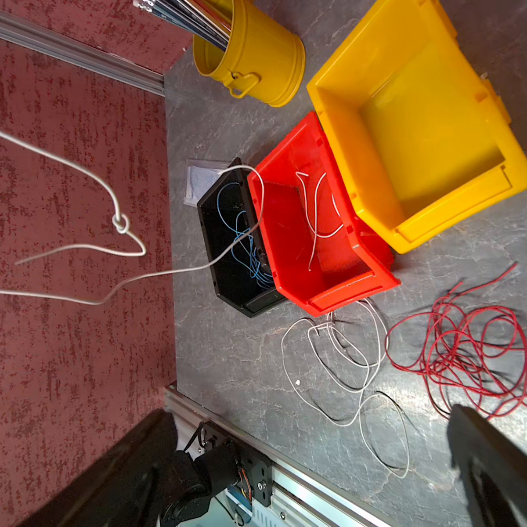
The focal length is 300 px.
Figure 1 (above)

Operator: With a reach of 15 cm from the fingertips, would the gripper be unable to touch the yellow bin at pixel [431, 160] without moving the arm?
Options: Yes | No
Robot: Yes
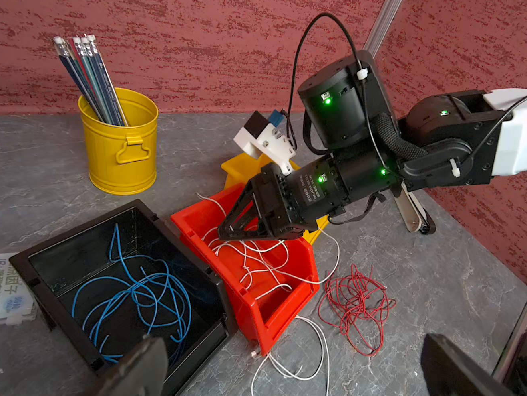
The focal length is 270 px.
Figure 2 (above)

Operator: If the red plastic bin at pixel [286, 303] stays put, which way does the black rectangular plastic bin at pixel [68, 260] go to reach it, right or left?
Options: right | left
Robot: right
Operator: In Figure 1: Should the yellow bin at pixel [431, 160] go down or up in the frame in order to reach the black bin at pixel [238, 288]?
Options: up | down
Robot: down
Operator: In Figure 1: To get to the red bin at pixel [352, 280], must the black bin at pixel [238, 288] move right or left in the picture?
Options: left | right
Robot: right
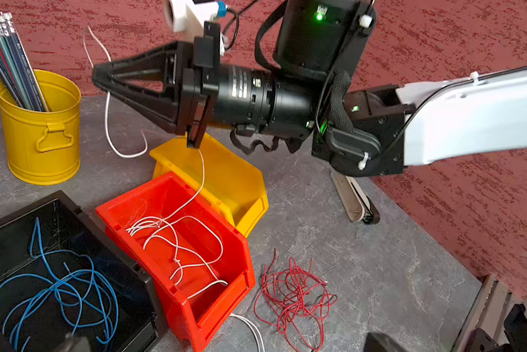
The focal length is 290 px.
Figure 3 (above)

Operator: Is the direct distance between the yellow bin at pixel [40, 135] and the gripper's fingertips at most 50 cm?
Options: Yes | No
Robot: Yes
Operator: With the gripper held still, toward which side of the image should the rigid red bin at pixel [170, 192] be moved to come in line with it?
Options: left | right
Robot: right
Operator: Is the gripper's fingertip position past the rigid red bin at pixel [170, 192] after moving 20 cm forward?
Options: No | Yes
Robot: No
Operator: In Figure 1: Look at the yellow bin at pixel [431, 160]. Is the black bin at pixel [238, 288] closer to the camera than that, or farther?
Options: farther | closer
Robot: farther
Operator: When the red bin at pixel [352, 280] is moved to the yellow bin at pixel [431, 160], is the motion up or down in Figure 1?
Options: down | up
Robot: up
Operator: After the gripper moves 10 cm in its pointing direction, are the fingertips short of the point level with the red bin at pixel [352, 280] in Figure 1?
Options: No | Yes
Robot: Yes
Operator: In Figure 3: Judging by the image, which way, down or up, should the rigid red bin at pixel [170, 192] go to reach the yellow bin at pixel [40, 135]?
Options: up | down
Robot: up
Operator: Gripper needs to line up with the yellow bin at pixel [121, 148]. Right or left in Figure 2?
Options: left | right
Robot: left
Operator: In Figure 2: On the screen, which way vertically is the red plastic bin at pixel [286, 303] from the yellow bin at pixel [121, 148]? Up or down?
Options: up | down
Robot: down
